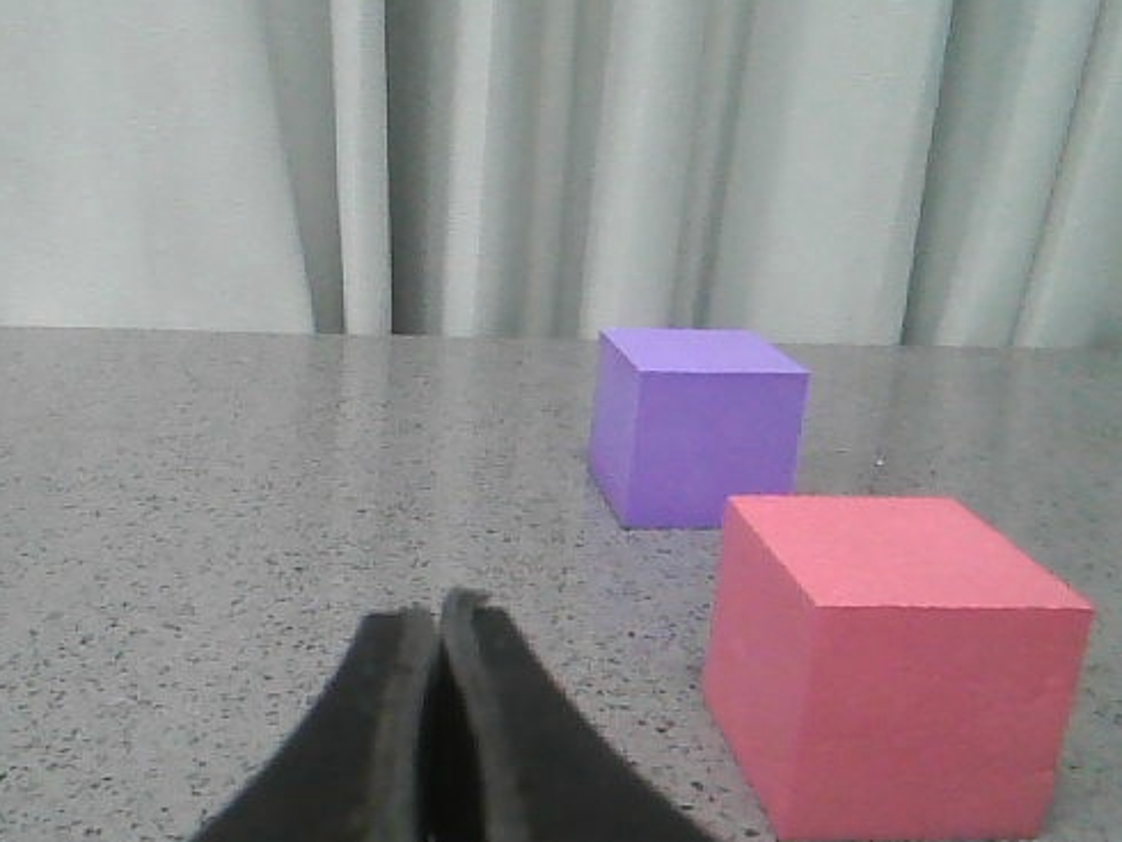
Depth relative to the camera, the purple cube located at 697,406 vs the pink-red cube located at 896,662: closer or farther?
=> Farther.
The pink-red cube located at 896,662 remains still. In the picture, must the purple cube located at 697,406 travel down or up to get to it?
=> Down.
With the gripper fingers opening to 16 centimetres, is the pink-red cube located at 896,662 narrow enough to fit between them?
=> Yes.
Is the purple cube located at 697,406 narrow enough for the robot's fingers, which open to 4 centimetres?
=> No.
